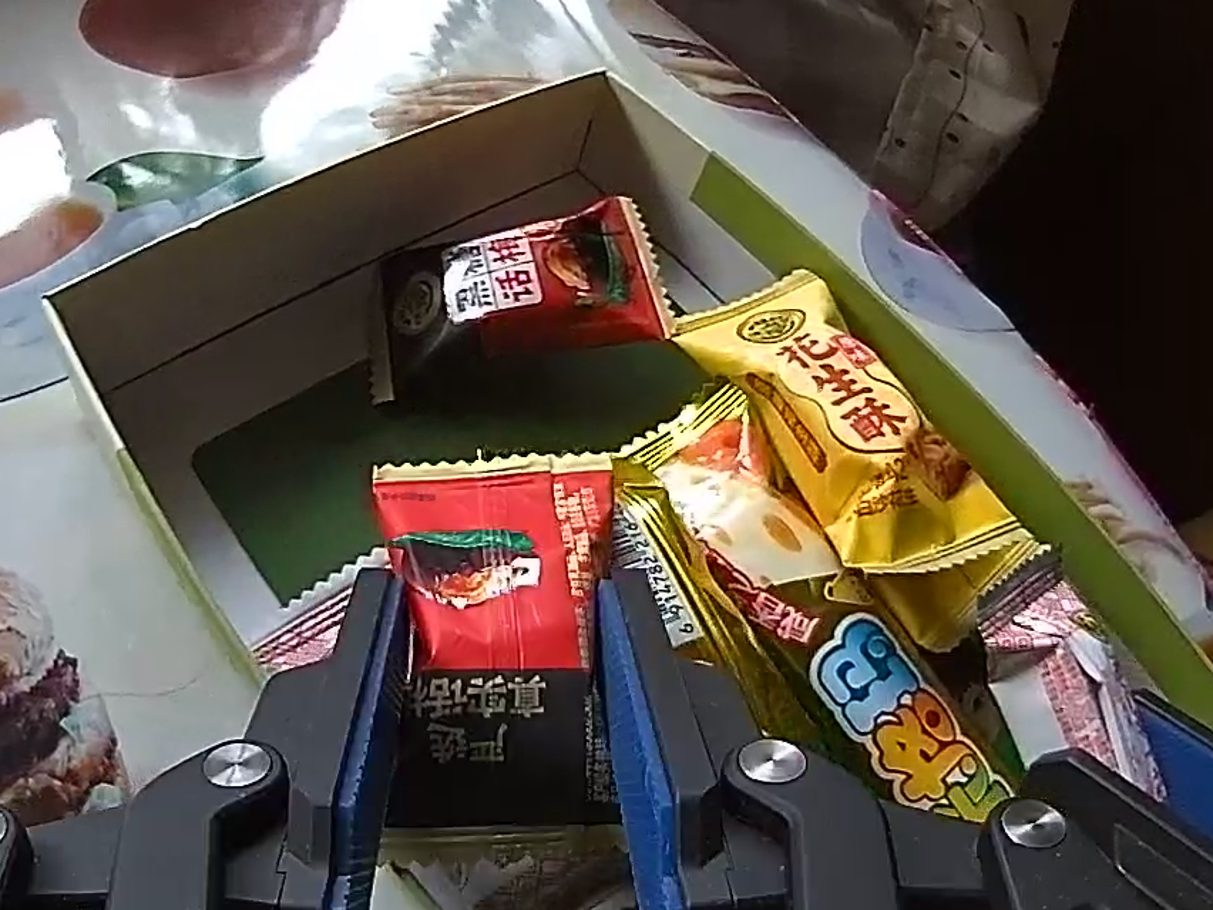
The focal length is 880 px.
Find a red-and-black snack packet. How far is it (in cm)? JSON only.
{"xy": [565, 284], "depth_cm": 18.3}
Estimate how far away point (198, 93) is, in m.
0.241
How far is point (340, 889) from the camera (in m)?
0.069
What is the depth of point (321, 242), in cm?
18.9
